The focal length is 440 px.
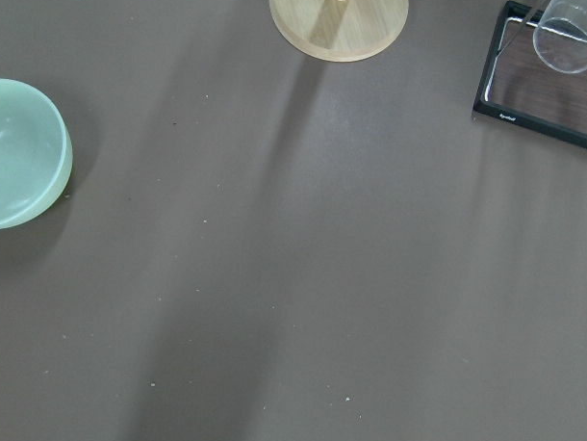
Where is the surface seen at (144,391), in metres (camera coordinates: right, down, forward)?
(-0.127, 0.146, 0.379)

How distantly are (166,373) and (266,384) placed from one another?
8.6 centimetres

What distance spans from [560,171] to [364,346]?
0.267m

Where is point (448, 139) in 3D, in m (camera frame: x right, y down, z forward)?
(0.158, -0.083, 0.453)

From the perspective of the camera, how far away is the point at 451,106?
1.519 ft

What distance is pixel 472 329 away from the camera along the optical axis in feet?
1.323

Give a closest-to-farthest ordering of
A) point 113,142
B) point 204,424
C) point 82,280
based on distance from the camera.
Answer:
point 204,424 → point 82,280 → point 113,142

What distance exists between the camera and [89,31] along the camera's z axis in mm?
471

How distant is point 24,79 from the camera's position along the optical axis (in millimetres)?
454

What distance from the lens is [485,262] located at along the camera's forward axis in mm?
420

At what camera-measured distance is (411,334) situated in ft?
1.313

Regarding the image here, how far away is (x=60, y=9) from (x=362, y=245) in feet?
1.333

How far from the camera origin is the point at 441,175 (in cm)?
44.2

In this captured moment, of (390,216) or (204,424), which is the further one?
(390,216)

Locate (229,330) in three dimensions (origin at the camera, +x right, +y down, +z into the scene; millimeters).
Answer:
(-57, 98, 395)

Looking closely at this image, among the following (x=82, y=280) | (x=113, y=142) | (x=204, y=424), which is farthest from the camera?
(x=113, y=142)

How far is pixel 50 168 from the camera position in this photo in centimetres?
42.2

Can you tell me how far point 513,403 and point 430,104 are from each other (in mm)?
295

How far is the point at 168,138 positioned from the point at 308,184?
0.146 meters

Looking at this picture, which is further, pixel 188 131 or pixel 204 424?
pixel 188 131

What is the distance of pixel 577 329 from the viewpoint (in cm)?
40.7

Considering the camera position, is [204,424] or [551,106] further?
[551,106]

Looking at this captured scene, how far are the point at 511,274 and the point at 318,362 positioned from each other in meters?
0.200
